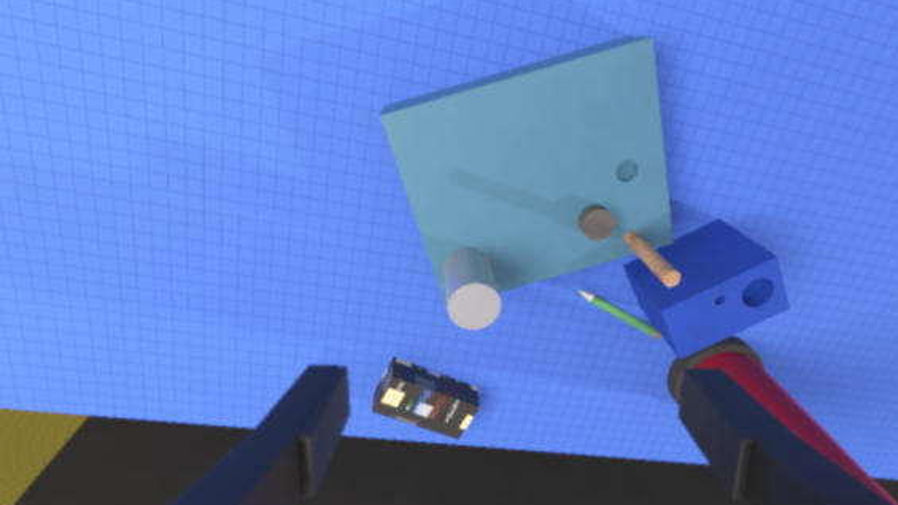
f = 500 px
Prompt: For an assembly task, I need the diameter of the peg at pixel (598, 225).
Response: 24 millimetres

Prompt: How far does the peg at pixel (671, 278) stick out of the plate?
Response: 68 millimetres

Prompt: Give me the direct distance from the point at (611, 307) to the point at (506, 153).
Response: 184 millimetres

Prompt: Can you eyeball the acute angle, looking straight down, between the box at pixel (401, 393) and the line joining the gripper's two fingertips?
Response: 28°

